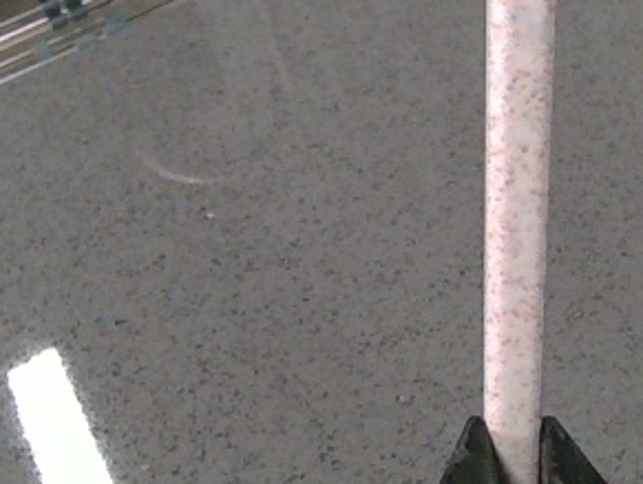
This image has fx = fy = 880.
Prompt: What's the camera's distance to the surface at (x=74, y=233)?
Response: 497 millimetres

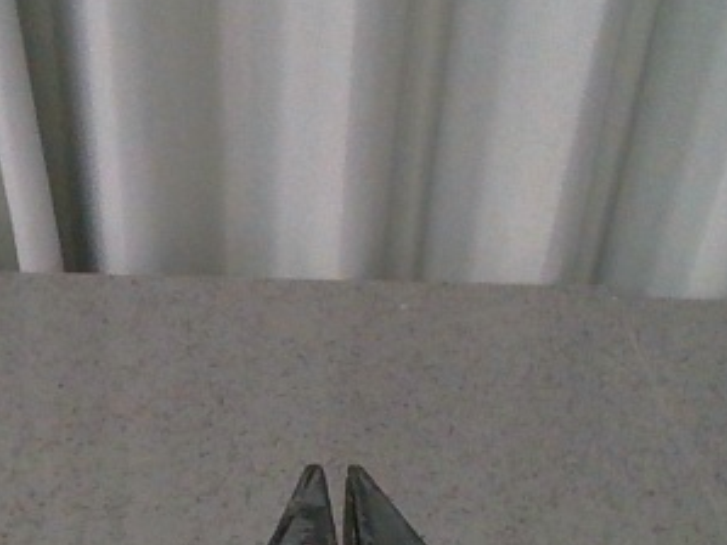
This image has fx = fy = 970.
Prompt: What's the camera's distance to the surface at (x=234, y=414)?
Response: 517 millimetres

